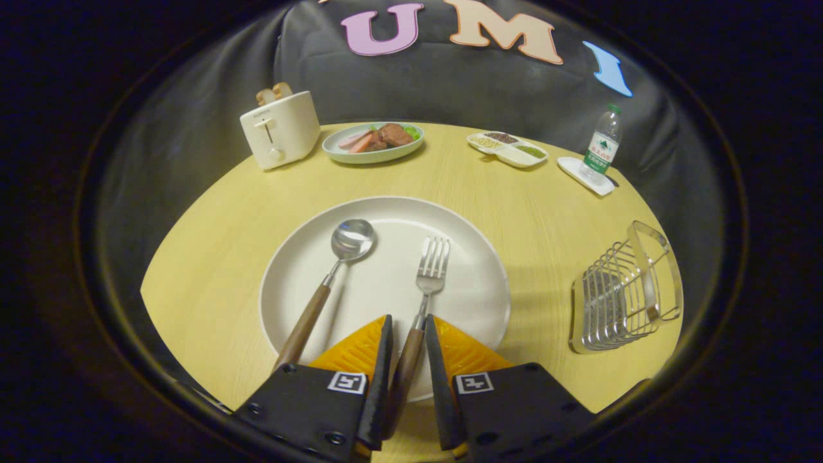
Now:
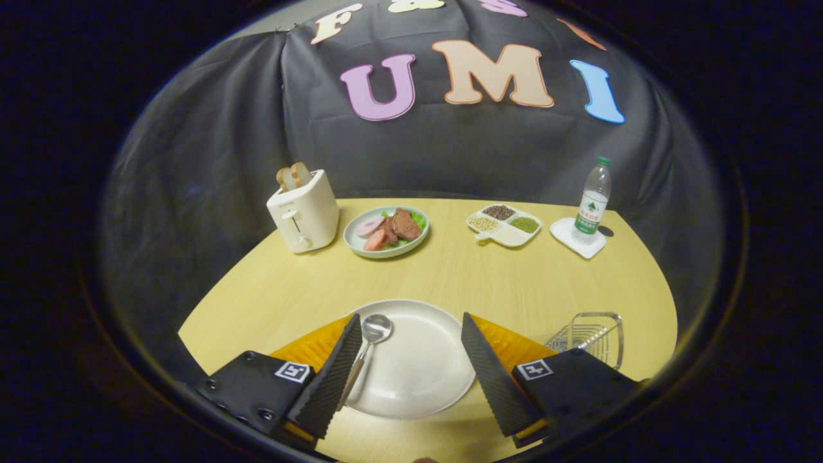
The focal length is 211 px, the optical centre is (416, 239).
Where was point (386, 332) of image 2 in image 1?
[366, 243]
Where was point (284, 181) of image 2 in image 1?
[264, 98]
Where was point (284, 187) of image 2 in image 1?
[263, 103]
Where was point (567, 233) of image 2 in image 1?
[575, 169]
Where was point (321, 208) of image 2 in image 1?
[300, 119]
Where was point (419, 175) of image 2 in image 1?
[413, 99]
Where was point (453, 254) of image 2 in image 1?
[453, 165]
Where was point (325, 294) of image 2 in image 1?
[290, 206]
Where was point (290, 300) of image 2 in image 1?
[249, 219]
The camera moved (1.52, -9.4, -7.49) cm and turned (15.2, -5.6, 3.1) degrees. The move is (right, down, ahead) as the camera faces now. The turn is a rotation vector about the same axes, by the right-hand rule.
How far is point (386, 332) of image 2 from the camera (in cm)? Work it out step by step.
Match in image 1: (366, 243)
Lens distortion: too large to triangulate
Estimated depth ≈ 27.6 cm
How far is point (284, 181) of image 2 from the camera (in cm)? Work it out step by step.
Match in image 1: (264, 98)
Lens distortion: too large to triangulate
Estimated depth ≈ 46.1 cm
